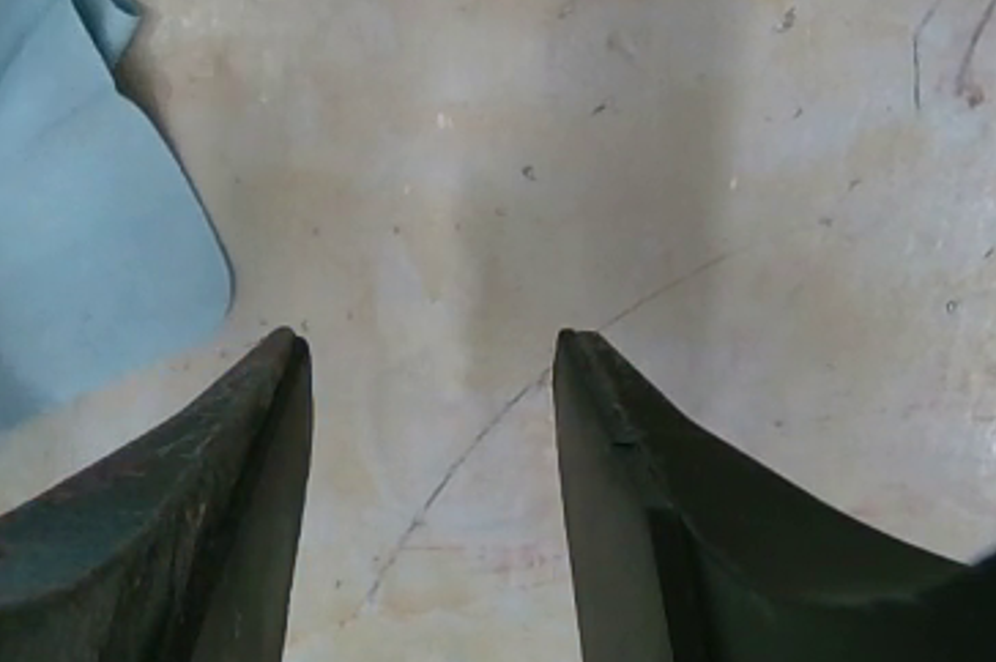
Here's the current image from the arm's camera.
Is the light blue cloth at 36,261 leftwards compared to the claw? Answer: yes
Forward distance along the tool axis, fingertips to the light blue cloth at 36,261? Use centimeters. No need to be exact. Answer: In the gripper's forward direction, the gap from the tips to the light blue cloth at 36,261 measures 5 centimeters.
